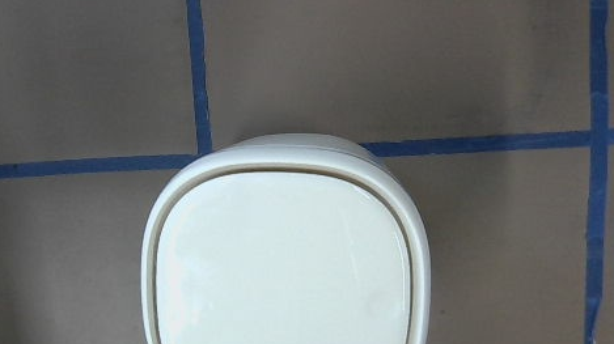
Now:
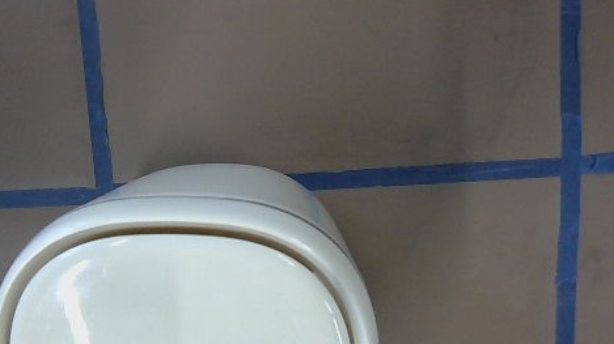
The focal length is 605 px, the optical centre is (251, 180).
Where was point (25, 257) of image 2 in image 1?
[167, 191]
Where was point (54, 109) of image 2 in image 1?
[166, 90]
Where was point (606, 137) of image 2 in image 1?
out of view
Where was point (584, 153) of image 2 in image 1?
[611, 126]
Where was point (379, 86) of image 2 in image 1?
[433, 70]
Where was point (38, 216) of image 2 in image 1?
[153, 176]
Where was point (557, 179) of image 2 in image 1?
[587, 149]
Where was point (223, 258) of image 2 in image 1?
[315, 188]
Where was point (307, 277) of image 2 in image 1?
[377, 203]
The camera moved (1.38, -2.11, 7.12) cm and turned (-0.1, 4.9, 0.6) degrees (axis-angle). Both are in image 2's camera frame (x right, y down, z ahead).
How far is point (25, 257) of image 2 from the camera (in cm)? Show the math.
In image 1: (167, 191)
Lens distortion: small
With the camera's turn undone = (167, 191) rotated by (0.1, -4.9, -0.6) degrees = (114, 191)
Parallax in x = 114 - 25 = 89 px
Pixels from centre = 114 - 251 = -137 px
Depth = (focal length * move right - pixels from centre * move ahead) / parallax = (605 * 1.38 - (-137) * 7.12) / 89 = (834.9 - (-975.44)) / 89 = 1810.34 / 89 = 20.3 cm
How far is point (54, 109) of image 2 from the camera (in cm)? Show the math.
In image 1: (166, 90)
Lens distortion: small
With the camera's turn undone = (166, 90) rotated by (0.1, -4.9, -0.6) degrees = (111, 89)
Parallax in x = 111 - 54 = 57 px
Pixels from centre = 111 - 251 = -140 px
Depth = (focal length * move right - pixels from centre * move ahead) / parallax = (605 * 1.38 - (-140) * 7.12) / 57 = (834.9 - (-996.8)) / 57 = 1831.7 / 57 = 32.1 cm
